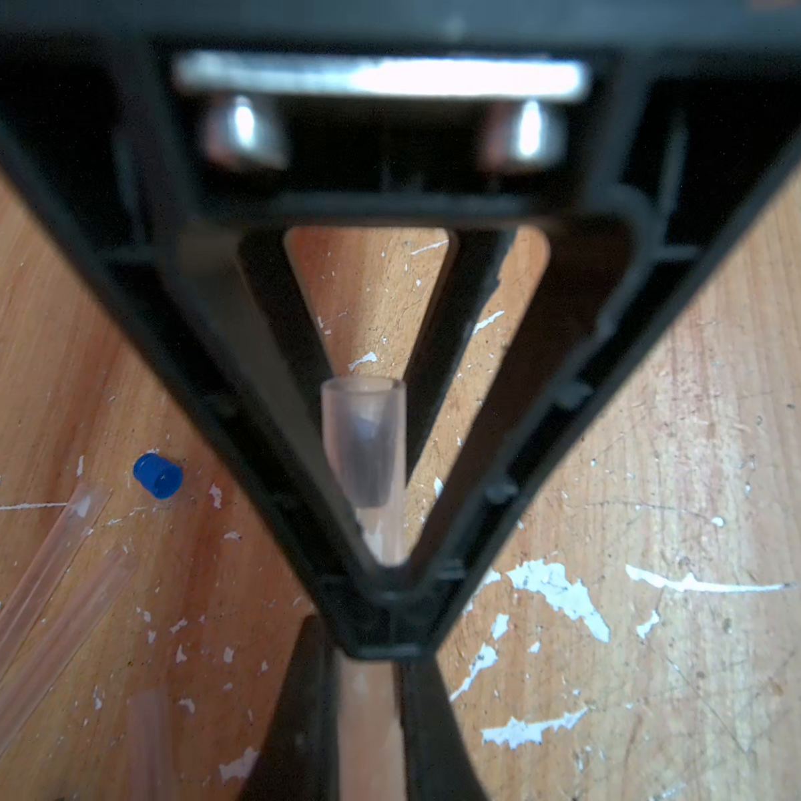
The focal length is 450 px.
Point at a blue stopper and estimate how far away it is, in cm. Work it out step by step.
Pixel: (157, 474)
Edges: (141, 456), (175, 491)
Size in pixels = √((175 - 141)² + (491 - 456)²) = 49 px
True size ≈ 2.3 cm
Distance from the camera = focal length · true size / size in pixels = 450 · 2.3 / 49 = 21.1 cm
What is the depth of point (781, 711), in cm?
14.8
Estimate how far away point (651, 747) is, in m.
0.152
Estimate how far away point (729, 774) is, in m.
0.145
